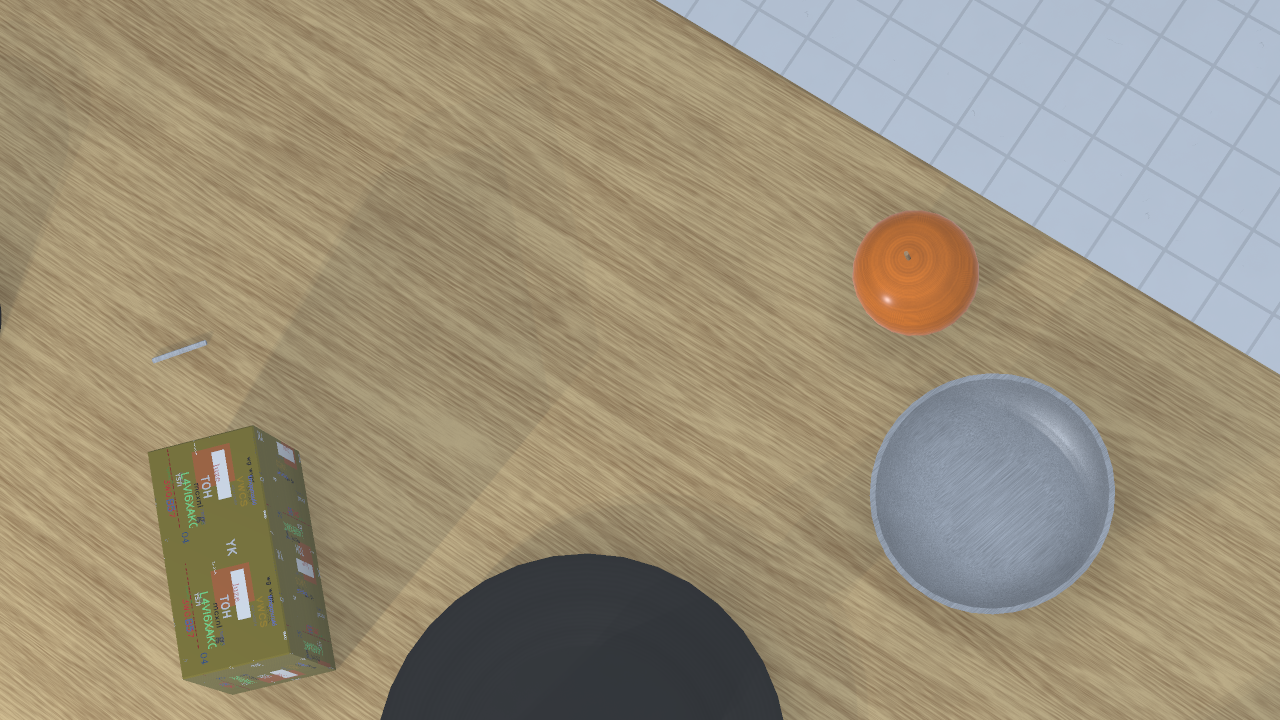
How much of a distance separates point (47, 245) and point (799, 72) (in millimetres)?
1051

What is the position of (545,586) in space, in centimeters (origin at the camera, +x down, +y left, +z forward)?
(12.7, 5.3, 156.4)

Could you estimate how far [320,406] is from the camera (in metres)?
1.633

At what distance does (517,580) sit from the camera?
1.567 m

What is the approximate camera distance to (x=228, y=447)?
155.5cm

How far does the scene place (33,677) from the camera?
1.634 meters

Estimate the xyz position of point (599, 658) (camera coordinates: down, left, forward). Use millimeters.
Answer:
(166, 23, 1559)

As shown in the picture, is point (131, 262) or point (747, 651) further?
point (131, 262)

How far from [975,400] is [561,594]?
0.835 feet

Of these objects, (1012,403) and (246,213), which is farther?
(246,213)

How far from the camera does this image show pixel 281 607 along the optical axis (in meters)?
1.527

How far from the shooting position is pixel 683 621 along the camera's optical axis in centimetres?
154.4

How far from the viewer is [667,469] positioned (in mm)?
1579

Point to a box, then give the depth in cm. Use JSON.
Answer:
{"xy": [240, 561], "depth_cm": 153.8}

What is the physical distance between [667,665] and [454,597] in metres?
0.132

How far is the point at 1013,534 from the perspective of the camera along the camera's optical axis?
1524 millimetres

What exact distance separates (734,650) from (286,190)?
0.394 m

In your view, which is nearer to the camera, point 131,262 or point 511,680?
point 511,680
